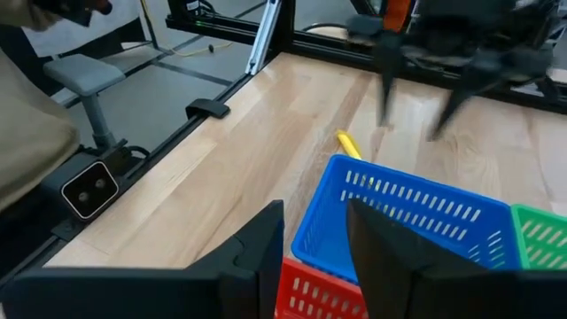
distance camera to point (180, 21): 24.4 in
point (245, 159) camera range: 13.4 in
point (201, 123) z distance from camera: 15.3 in
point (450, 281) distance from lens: 1.9 in
